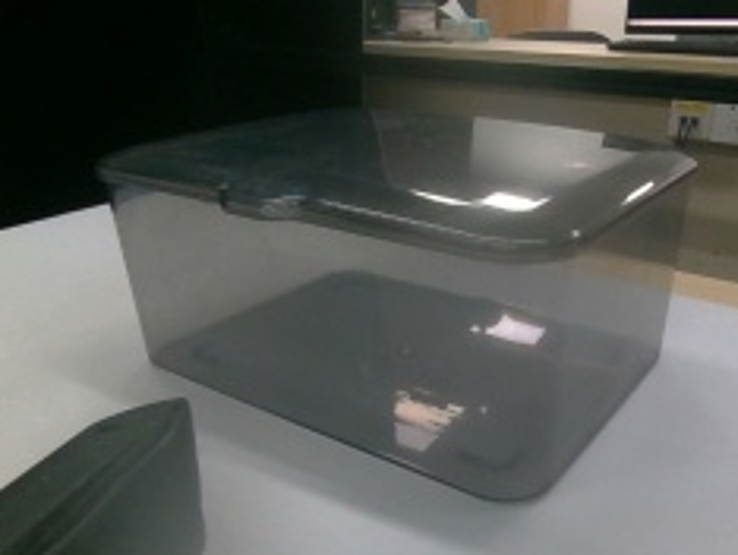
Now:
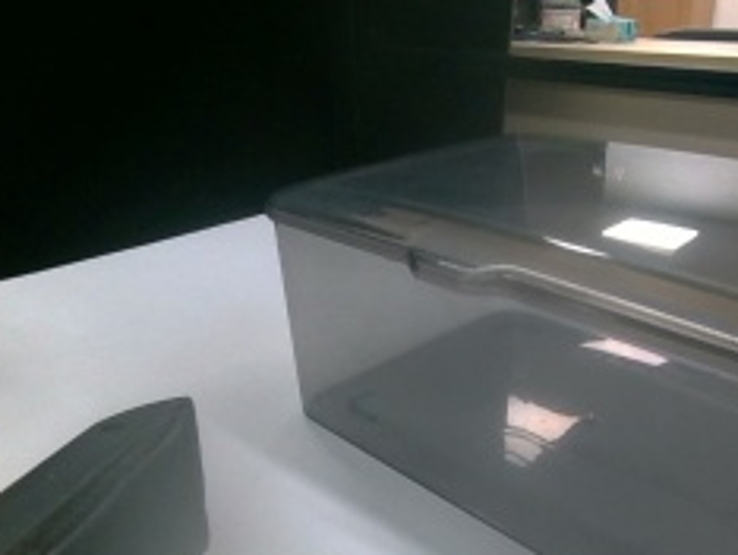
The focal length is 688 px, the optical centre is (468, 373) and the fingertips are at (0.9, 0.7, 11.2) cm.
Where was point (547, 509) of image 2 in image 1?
[370, 417]
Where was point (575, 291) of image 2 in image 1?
[355, 211]
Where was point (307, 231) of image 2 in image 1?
[134, 187]
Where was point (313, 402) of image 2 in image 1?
[160, 351]
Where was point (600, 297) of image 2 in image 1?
[374, 214]
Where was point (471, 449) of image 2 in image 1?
[307, 378]
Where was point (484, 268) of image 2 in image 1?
[281, 199]
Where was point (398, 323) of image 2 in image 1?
[233, 269]
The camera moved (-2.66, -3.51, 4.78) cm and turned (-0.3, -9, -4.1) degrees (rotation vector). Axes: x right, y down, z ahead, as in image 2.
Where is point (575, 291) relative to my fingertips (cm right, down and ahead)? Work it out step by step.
Match in image 1: (355, 211)
Lens distortion: small
Corrected for the turn = (355, 211) rotated by (0.3, 9, 4.1) degrees = (476, 205)
Parallax in x = 476 - 575 = -99 px
Pixels from centre = 476 - 468 = 8 px
Depth = (focal length × move right - pixels from centre × move ahead) / parallax = (688 × (-2.66) - 8 × 4.78) / (-99) = (-1830.08 - 38.24) / (-99) = -1868.32 / (-99) = 18.9 cm
Right of the camera = (x - centre x) × depth / focal length = (575 - 468) × 18.9 / 688 = 2.9 cm
Down from the camera = (y - centre y) × depth / focal length = (291 - 373) × 18.9 / 688 = -2.3 cm
From the fingertips = (right, down, depth) - fingertips = (2.9, -2.3, 18.9) - (0.9, 0.7, 11.2) = (2.0, -3.0, 7.7) cm
If I closed now, would that point be between the fingertips? no
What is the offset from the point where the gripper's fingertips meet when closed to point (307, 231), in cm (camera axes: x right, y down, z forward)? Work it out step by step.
Match in image 1: (134, 187)
Lens distortion: small
Corrected for the turn = (134, 187) rotated by (0.3, 9, 4.1) degrees = (272, 176)
Parallax in y = 176 - 231 = -55 px
Pixels from centre = 176 - 373 = -197 px
Depth = (focal length × move down - pixels from centre × move ahead) / parallax = (688 × (-3.51) - (-197) × 4.78) / (-55) = (-2414.88 - (-941.66)) / (-55) = -1473.22 / (-55) = 26.8 cm
Right of the camera = (x - centre x) × depth / focal length = (307 - 468) × 26.8 / 688 = -6.3 cm
Down from the camera = (y - centre y) × depth / focal length = (231 - 373) × 26.8 / 688 = -5.5 cm
From the fingertips = (right, down, depth) - fingertips = (-6.3, -5.5, 26.8) - (0.9, 0.7, 11.2) = (-7.2, -6.2, 15.6) cm
If I closed now, would that point be between the fingertips? no
